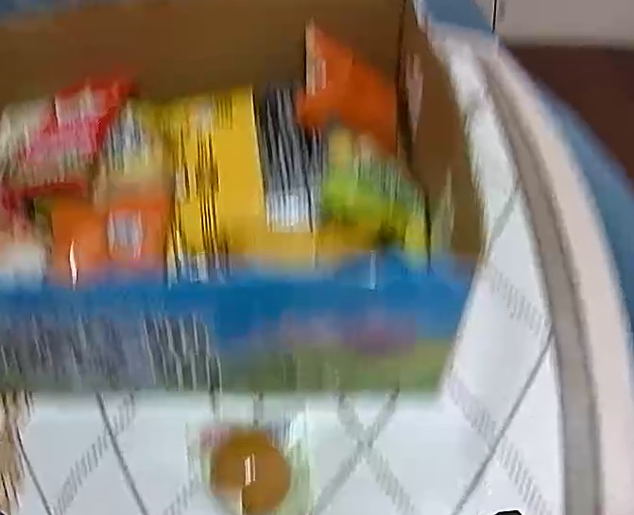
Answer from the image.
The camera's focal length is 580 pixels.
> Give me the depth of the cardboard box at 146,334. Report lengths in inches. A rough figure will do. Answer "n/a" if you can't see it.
10 inches
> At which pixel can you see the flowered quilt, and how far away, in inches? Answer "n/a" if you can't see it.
n/a
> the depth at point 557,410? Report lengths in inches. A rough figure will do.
12 inches
